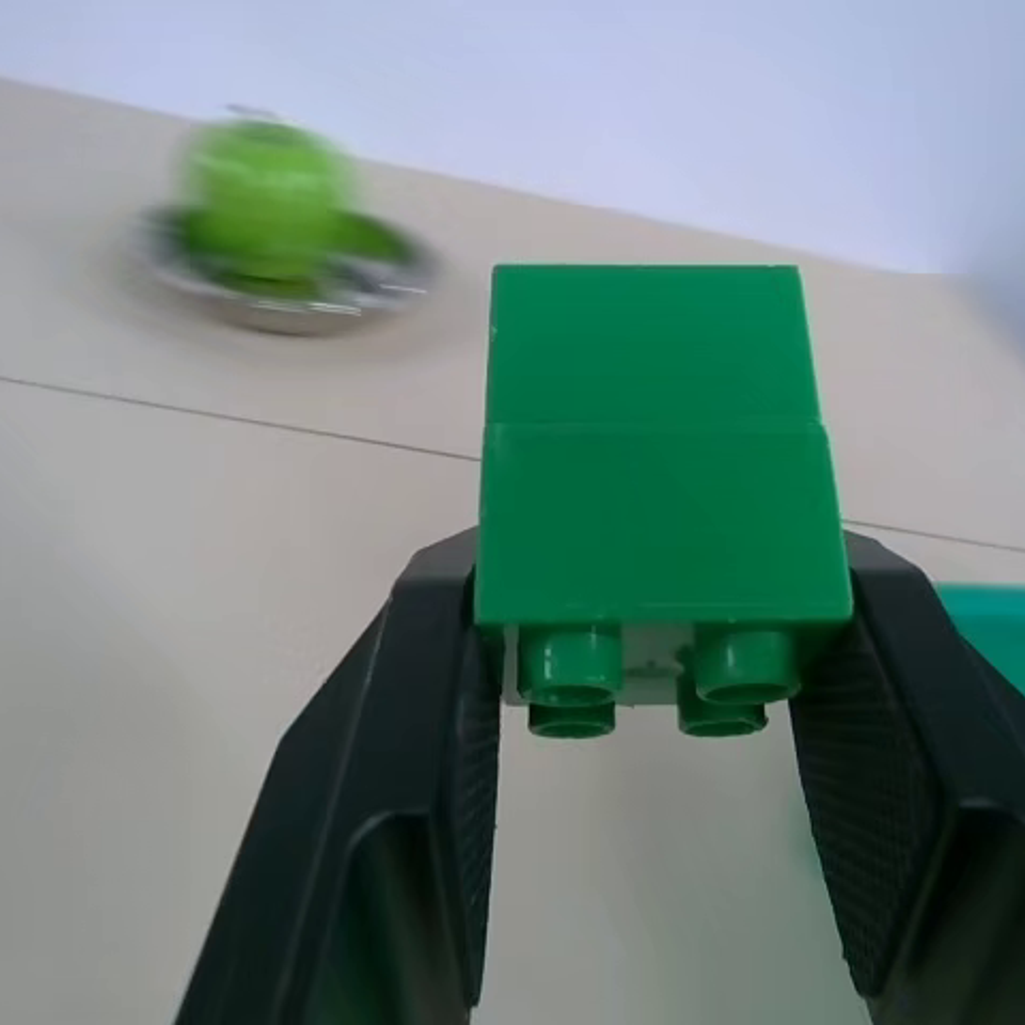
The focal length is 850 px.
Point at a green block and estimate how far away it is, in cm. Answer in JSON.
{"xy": [665, 522], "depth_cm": 7.4}
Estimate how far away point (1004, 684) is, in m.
0.065
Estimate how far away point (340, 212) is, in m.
0.439
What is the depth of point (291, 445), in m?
0.355
